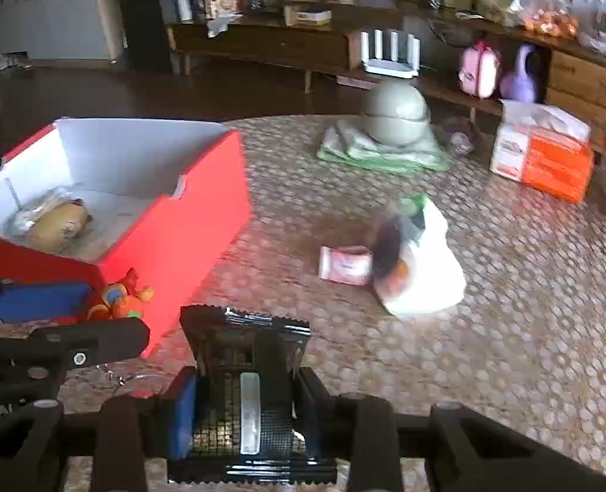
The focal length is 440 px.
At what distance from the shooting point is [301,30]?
1777 millimetres

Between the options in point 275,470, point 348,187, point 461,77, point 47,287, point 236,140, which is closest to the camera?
point 275,470

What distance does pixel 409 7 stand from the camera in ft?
5.13

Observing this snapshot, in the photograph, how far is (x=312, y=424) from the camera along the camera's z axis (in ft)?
0.33

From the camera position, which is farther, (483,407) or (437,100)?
(437,100)

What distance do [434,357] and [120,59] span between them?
2955mm

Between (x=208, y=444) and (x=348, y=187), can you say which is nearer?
(x=208, y=444)

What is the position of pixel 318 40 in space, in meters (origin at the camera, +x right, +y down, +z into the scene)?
(0.088, -0.895, 1.767)

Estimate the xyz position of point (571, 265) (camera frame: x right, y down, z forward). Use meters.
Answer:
(0.279, 0.016, 0.392)

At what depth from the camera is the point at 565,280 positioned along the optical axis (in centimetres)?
37.7

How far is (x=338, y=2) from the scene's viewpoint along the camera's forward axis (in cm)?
167.1

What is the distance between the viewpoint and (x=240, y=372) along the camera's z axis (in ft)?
0.39

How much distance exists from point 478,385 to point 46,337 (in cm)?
28.6

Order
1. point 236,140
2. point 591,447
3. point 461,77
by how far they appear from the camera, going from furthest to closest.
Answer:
1. point 461,77
2. point 236,140
3. point 591,447

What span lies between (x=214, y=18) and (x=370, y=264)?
2.14 metres

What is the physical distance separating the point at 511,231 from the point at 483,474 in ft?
1.40

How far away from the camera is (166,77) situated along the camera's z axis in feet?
7.86

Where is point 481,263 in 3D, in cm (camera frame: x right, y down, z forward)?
(17.2, 1.4, 39.9)

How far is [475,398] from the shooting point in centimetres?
28.9

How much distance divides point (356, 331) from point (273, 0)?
2.19 m

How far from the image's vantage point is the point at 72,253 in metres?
0.41

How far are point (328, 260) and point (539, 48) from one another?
143.3 cm

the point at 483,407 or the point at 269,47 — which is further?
the point at 269,47
